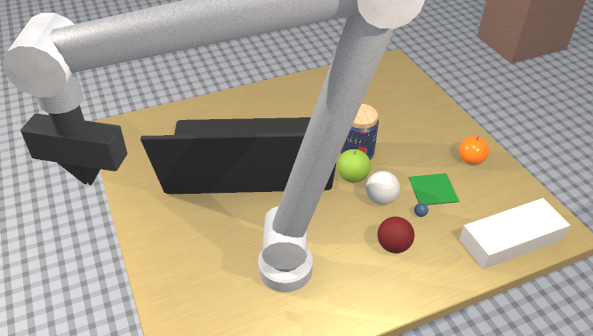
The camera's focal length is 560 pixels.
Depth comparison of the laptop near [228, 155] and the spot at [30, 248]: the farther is the spot at [30, 248].
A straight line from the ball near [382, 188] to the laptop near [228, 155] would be 30 cm long.
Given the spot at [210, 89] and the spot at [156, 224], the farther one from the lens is the spot at [210, 89].
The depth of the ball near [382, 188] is 107 cm.
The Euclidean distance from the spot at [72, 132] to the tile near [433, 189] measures 70 cm.
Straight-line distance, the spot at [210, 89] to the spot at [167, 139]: 179 cm.
